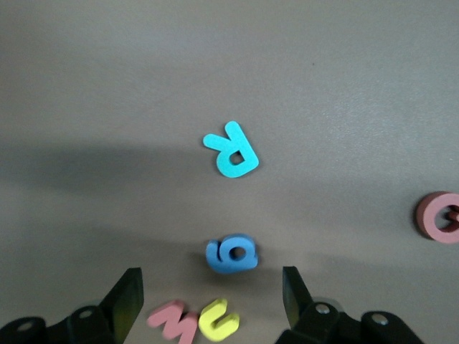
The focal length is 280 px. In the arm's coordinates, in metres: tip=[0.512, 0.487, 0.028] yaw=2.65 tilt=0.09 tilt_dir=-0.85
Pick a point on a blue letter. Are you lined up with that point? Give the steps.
Blue letter: at (231, 254)
Going straight down, the gripper lands at: (217, 258)
Gap right in the image ~ 0.010 m
Gap up in the image ~ 0.001 m
Image right, in the arm's axes = (cos(yaw), sin(yaw)) = (cos(2.65), sin(2.65)) = (-0.882, 0.472)
Image up, in the arm's axes = (-sin(yaw), cos(yaw)) = (-0.472, -0.882)
Move = gap right * image right + gap up * image up = 0.010 * (-0.882, 0.472) + 0.001 * (-0.472, -0.882) = (-0.009, 0.004) m
Target = tip + move = (0.512, 0.487) + (-0.009, 0.004) = (0.503, 0.491) m
Distance to move = sqrt((-0.009)**2 + 0.004**2) = 0.010 m
Lined up (within 0.02 m)? 0.010 < 0.02, so yes
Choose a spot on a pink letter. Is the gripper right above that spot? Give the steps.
Pink letter: at (174, 322)
Going straight down, the gripper lands at: (217, 258)
Gap right in the image ~ -0.030 m
Gap up in the image ~ -0.047 m
Image right, in the arm's axes = (cos(yaw), sin(yaw)) = (cos(2.65), sin(2.65)) = (-0.882, 0.472)
Image up, in the arm's axes = (-sin(yaw), cos(yaw)) = (-0.472, -0.882)
Move = gap right * image right + gap up * image up = -0.030 * (-0.882, 0.472) + (-0.047) * (-0.472, -0.882) = (0.049, 0.027) m
Target = tip + move = (0.512, 0.487) + (0.049, 0.027) = (0.561, 0.514) m
Distance to move = sqrt(0.049**2 + 0.027**2) = 0.056 m
Lined up (within 0.02 m)? 0.056 >= 0.02, so no
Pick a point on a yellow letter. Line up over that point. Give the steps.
Yellow letter: at (218, 320)
Going straight down, the gripper lands at: (217, 258)
Gap right in the image ~ 0.000 m
Gap up in the image ~ -0.048 m
Image right, in the arm's axes = (cos(yaw), sin(yaw)) = (cos(2.65), sin(2.65)) = (-0.882, 0.472)
Image up, in the arm's axes = (-sin(yaw), cos(yaw)) = (-0.472, -0.882)
Move = gap right * image right + gap up * image up = 0.000 * (-0.882, 0.472) + (-0.048) * (-0.472, -0.882) = (0.023, 0.042) m
Target = tip + move = (0.512, 0.487) + (0.023, 0.042) = (0.535, 0.529) m
Distance to move = sqrt(0.023**2 + 0.042**2) = 0.048 m
Lined up before moving (within 0.02 m)? 0.048 >= 0.02, so no
